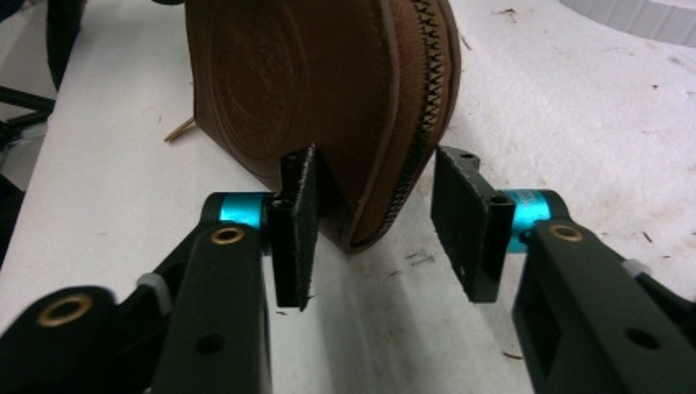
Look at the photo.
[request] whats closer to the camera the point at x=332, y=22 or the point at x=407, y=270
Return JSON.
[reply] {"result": "point at x=332, y=22"}
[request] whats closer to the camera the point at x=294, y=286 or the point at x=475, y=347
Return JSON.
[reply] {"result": "point at x=294, y=286"}
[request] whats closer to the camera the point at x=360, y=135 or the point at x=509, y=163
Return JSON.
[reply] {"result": "point at x=360, y=135"}
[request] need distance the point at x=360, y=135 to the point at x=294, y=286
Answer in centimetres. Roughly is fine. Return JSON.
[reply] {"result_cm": 4}
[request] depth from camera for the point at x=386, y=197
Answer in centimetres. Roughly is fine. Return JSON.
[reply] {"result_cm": 10}
